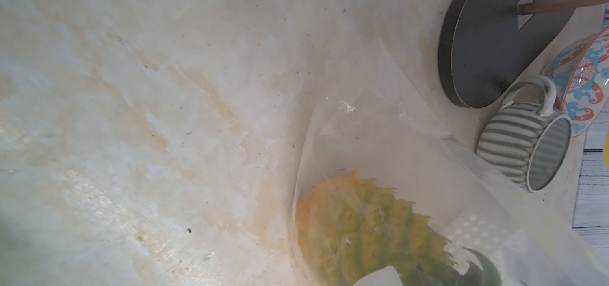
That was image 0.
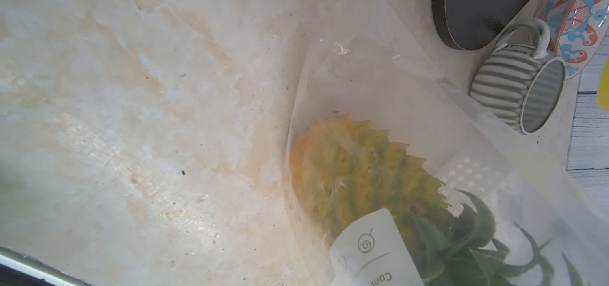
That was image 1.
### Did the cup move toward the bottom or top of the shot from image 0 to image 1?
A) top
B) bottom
A

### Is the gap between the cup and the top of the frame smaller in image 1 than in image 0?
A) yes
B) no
A

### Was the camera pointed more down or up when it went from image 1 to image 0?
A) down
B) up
B

